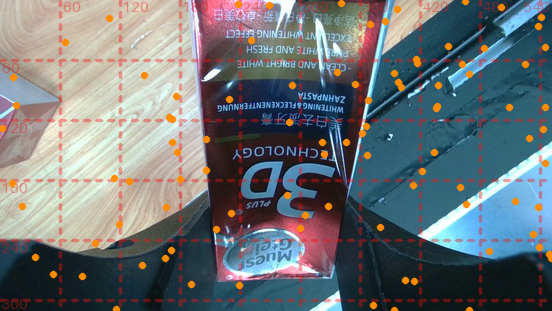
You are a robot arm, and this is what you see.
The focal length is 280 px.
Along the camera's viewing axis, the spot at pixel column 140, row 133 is nine inches out.
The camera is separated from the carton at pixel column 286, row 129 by four inches.
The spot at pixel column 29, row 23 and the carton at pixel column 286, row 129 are nine inches apart.
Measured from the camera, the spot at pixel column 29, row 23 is eight inches away.
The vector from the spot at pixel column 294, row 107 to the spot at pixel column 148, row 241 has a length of two inches.
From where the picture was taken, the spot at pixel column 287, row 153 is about four inches away.
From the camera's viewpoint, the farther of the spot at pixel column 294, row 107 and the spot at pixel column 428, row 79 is the spot at pixel column 428, row 79.
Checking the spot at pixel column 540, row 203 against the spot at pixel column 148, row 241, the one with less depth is the spot at pixel column 148, row 241.
